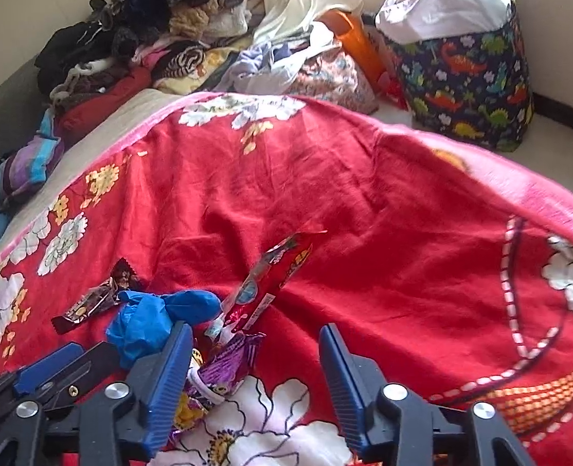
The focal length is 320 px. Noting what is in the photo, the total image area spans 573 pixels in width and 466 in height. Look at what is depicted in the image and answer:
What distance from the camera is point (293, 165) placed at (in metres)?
0.27

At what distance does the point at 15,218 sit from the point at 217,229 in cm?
103.3

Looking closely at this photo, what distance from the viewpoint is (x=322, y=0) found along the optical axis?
1221 millimetres

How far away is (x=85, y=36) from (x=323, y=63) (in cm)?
123.8

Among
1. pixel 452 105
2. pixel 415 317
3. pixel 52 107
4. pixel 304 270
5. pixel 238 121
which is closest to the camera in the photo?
pixel 415 317

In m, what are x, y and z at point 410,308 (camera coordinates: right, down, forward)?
(0.073, 0.043, 0.171)

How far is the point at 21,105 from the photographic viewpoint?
51.50 inches

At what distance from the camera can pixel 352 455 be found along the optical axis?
11.8cm

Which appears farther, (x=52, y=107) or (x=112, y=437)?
(x=52, y=107)

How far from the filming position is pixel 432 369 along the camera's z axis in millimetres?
132

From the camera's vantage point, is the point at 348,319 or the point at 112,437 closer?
the point at 112,437

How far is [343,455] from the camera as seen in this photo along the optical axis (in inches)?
4.73

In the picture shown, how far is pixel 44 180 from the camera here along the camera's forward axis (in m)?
0.88

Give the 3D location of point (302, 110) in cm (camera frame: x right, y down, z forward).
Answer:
(2.0, -14.1, 34.6)

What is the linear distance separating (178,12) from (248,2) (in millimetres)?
359

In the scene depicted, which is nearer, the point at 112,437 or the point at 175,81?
the point at 112,437

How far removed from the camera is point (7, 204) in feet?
2.73

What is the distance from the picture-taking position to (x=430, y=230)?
0.18 meters

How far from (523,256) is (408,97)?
3.634 feet

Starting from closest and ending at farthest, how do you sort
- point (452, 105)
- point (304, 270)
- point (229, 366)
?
point (229, 366)
point (304, 270)
point (452, 105)

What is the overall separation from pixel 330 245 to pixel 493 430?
162 mm

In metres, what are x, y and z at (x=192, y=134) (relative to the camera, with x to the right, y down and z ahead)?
(-0.133, -0.144, 0.427)

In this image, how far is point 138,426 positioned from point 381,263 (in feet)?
0.54
